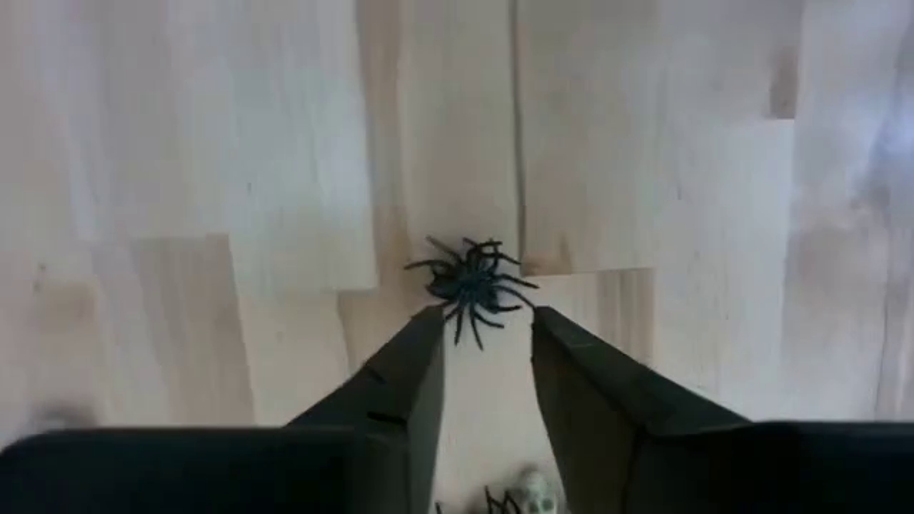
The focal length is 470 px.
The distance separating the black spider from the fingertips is 1.4 inches.
